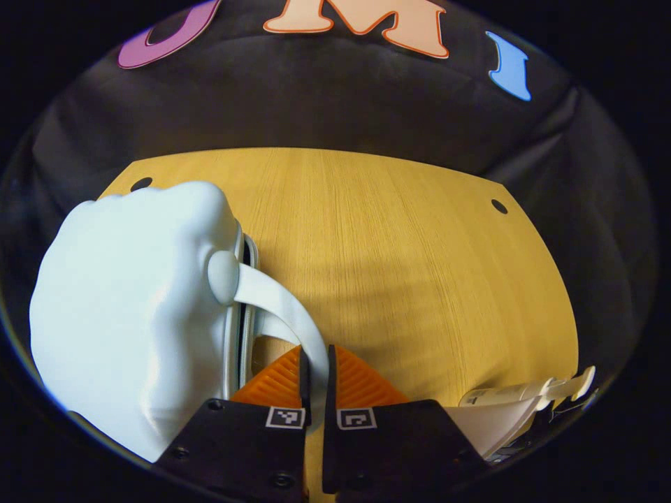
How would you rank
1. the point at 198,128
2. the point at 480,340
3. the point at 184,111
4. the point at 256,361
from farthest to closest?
1. the point at 198,128
2. the point at 184,111
3. the point at 480,340
4. the point at 256,361

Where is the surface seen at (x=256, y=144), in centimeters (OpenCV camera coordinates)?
(-16.4, -26.2, 40.7)

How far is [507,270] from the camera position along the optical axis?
323 millimetres

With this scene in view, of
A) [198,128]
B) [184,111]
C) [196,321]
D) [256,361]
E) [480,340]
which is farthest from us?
[198,128]

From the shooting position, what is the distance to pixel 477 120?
35.6 centimetres

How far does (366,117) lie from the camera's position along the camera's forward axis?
14.63 inches

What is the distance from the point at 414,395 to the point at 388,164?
0.47 m

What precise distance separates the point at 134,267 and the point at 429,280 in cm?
31.7

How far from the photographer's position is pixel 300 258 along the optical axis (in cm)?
27.7

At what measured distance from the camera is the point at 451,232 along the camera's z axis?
13.80 inches

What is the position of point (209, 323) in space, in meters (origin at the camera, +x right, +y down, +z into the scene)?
(-0.078, 0.051, 0.116)

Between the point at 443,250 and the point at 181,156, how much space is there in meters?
0.57

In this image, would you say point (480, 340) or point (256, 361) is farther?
point (480, 340)

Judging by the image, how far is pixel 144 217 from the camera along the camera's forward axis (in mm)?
113

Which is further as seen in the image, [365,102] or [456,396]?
[365,102]

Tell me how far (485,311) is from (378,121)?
43.8cm

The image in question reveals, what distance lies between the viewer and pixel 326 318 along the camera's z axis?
0.775 feet

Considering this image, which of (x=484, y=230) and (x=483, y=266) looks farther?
(x=484, y=230)

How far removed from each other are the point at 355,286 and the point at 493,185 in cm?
56.2

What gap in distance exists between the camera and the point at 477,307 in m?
0.27

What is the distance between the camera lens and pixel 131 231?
10.7 centimetres

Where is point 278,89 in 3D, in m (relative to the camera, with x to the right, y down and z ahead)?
(-0.097, -0.335, 0.294)

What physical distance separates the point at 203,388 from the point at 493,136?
72.4 centimetres
